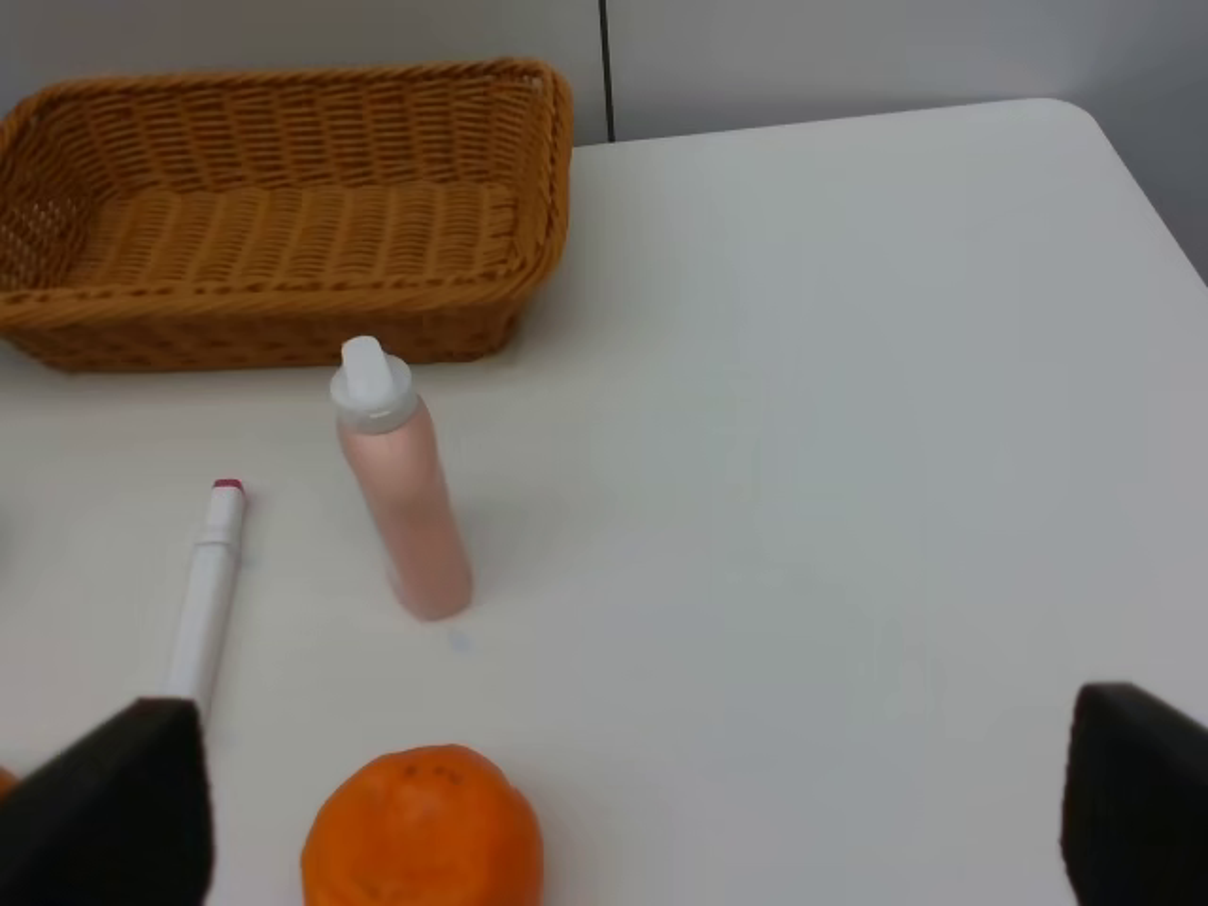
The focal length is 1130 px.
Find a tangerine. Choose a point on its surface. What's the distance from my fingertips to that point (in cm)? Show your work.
Where the fingertips would meet: at (644, 752), depth ≈ 12.0 cm
Tangerine: at (425, 831), depth ≈ 33.8 cm
Ahead = object depth − fingertip depth = 33.8 − 12.0 = 21.8 cm
Right of the fingertips ≈ -5.6 cm
Down from the fingertips ≈ 7.9 cm
Straight-line distance = √(ahead² + right² + down²) = √(21.8² + (-5.6)² + 7.9²) = 23.9 cm
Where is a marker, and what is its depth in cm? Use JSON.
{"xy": [204, 587], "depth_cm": 45.5}
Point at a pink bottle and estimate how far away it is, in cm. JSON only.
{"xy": [401, 482], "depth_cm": 37.4}
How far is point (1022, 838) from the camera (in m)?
0.378
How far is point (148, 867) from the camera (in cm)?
10.5
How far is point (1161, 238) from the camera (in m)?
0.581
